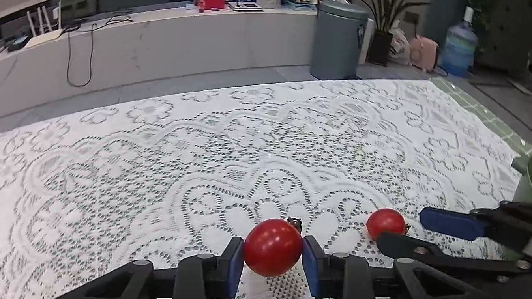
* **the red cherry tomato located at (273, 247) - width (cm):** 2.9
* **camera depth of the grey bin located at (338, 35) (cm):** 128.9
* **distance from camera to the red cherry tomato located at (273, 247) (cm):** 14.6
